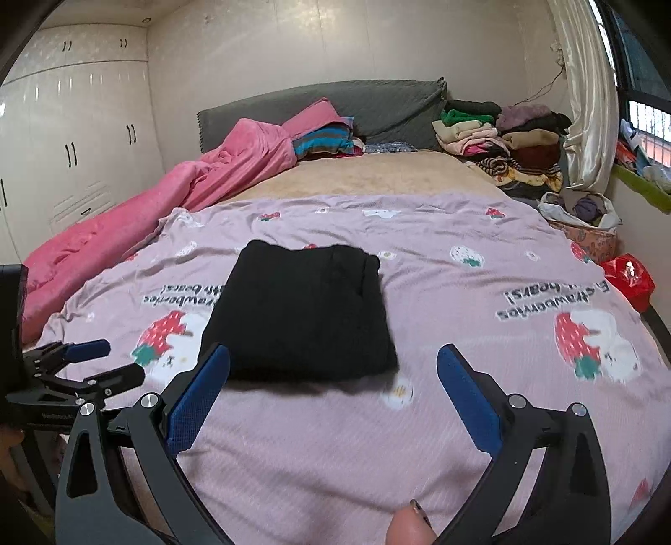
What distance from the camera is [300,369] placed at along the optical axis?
22.1 centimetres

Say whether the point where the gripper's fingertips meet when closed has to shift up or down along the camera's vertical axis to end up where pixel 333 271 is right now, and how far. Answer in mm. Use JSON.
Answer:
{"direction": "up", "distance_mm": 42}

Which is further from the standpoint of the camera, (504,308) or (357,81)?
(357,81)

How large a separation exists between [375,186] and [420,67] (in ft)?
5.597

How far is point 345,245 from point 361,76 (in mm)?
2137

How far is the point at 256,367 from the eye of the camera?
22.7 cm

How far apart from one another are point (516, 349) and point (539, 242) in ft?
1.108

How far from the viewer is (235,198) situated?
1.015 metres

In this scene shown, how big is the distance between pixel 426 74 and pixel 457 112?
2.374 feet

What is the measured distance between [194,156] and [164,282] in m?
2.461

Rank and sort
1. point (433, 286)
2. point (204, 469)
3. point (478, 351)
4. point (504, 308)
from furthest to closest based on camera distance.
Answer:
point (433, 286) > point (504, 308) > point (478, 351) > point (204, 469)

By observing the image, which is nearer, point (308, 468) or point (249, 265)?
point (308, 468)

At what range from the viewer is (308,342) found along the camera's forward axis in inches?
9.01

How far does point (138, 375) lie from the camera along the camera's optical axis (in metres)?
0.139

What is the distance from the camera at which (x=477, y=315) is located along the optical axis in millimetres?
288

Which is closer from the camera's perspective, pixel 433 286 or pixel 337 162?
pixel 433 286

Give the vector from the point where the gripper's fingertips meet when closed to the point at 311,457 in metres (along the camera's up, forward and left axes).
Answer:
(-0.112, 0.043, 0.019)

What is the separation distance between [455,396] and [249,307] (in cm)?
22.6

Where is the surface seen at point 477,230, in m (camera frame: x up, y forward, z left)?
(0.097, 0.488, -0.310)

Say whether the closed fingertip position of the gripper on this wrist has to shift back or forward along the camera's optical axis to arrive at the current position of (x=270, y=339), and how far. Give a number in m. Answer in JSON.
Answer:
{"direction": "forward", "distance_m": 0.099}

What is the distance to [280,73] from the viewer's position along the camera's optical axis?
1.739 metres

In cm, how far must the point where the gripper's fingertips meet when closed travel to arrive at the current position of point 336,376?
10.9

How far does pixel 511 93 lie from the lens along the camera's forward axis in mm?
1470

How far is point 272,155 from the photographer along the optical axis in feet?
4.322

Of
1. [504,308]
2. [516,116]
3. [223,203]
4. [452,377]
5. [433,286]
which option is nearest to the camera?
[452,377]

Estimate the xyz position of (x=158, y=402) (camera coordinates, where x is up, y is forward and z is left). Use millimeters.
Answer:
(-40, 60, 55)

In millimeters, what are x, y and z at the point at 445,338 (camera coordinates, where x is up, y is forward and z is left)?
(-73, 268, -128)
